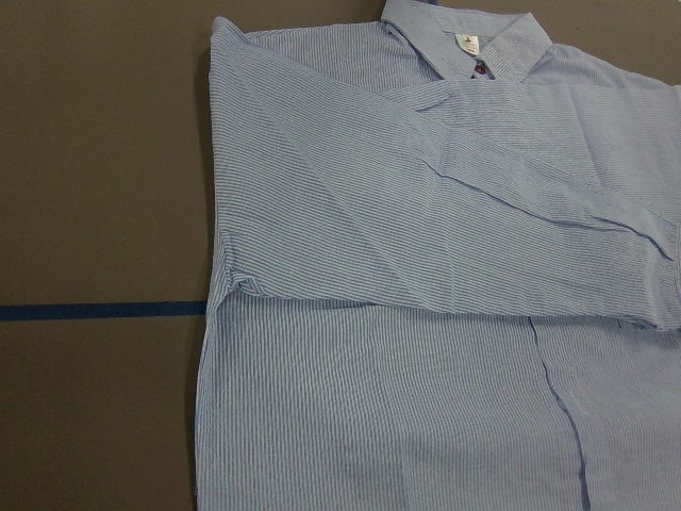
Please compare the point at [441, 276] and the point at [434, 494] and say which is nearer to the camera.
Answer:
point at [434, 494]
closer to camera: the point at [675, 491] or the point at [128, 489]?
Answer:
point at [128, 489]
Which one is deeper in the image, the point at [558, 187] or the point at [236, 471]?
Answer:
point at [558, 187]
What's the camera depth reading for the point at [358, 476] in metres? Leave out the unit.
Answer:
0.318
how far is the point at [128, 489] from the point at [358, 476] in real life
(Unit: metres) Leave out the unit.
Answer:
0.139
